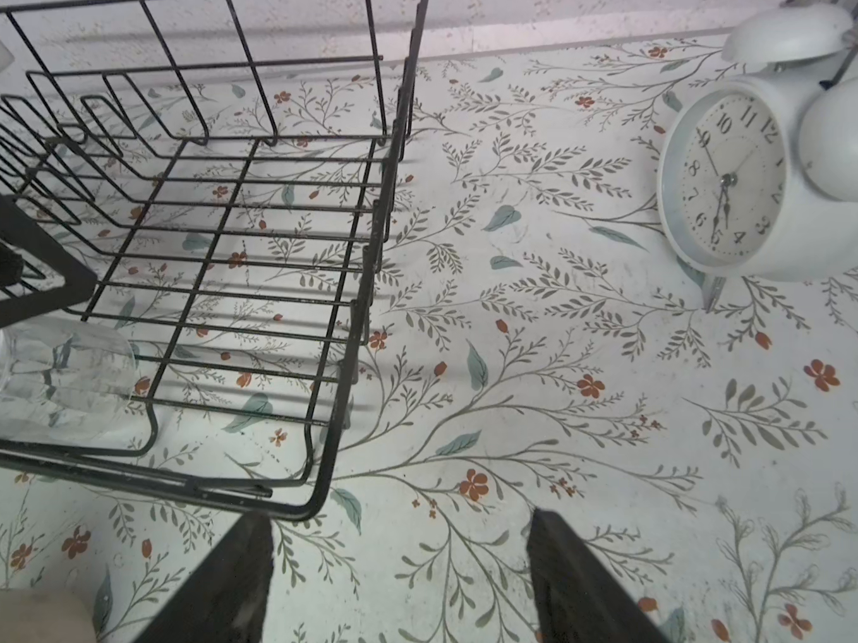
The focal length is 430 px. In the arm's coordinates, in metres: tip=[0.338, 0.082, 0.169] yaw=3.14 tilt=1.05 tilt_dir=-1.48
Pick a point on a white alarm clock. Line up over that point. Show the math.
White alarm clock: at (803, 152)
Going straight down, the gripper lands at: (447, 563)
Offset right in the image ≈ 0.174 m
Offset up in the image ≈ 0.137 m
Image right, in the arm's axes = (cos(yaw), sin(yaw)) = (cos(3.14), sin(3.14)) = (-1.000, 0.002)
Image up, in the arm's axes = (-sin(yaw), cos(yaw)) = (-0.002, -1.000)
Move = offset right * image right + offset up * image up = 0.174 * (-1.000, 0.002) + 0.137 * (-0.002, -1.000) = (-0.174, -0.137) m
New position = tip + move = (0.338, 0.082) + (-0.174, -0.137) = (0.164, -0.055) m
Distance to move = sqrt((-0.174)^2 + (-0.137)^2) = 0.221 m
Already lined up (within 0.02 m)? 0.221 >= 0.02, so no
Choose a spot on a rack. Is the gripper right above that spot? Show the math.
Rack: at (159, 157)
Going straight down, the gripper lands at: (447, 563)
Offset right in the image ≈ -0.264 m
Offset up in the image ≈ 0.332 m
Image right, in the arm's axes = (cos(yaw), sin(yaw)) = (cos(3.14), sin(3.14)) = (-1.000, 0.002)
Image up, in the arm's axes = (-sin(yaw), cos(yaw)) = (-0.002, -1.000)
Move = offset right * image right + offset up * image up = -0.264 * (-1.000, 0.002) + 0.332 * (-0.002, -1.000) = (0.263, -0.333) m
New position = tip + move = (0.338, 0.082) + (0.263, -0.333) = (0.601, -0.251) m
Distance to move = sqrt(0.263^2 + (-0.333)^2) = 0.424 m
Lined up (within 0.02 m)? 0.424 >= 0.02, so no
